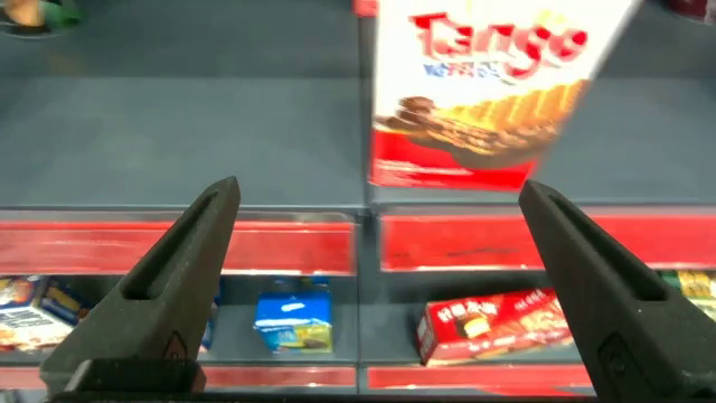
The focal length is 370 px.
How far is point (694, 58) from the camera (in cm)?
32.2
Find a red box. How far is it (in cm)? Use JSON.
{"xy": [476, 328], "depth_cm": 48.0}
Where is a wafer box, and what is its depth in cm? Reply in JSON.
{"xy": [488, 63], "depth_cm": 16.2}
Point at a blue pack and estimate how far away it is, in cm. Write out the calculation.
Position in the image: (292, 324)
Endpoints: (255, 321), (330, 321)
Apparent size = 330 - 255 = 75 px
Real size ≈ 9.7 cm
Depth = focal length * real size / apparent size = 370 * 9.7 / 75 = 47.9 cm
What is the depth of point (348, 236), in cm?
23.2
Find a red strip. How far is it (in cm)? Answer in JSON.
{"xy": [433, 242], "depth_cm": 23.4}
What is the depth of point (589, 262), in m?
0.087
